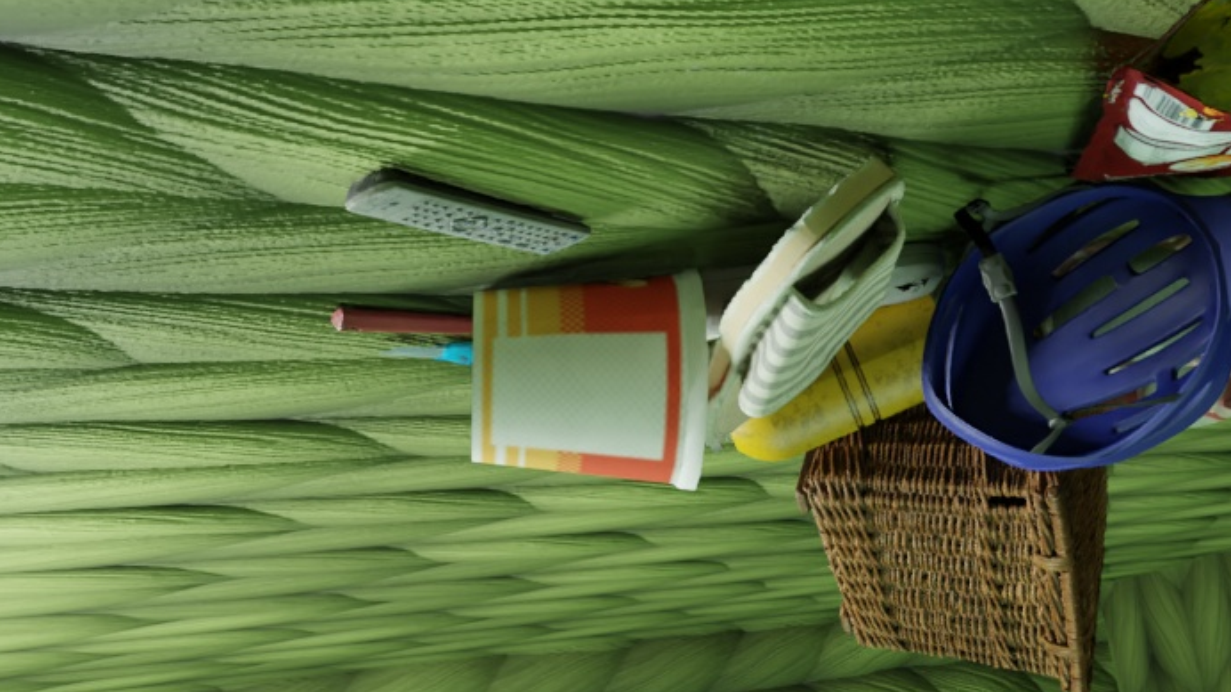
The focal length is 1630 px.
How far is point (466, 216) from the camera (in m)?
0.76
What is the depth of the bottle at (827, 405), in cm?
104.0
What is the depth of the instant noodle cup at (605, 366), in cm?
90.5
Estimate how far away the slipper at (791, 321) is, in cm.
87.9
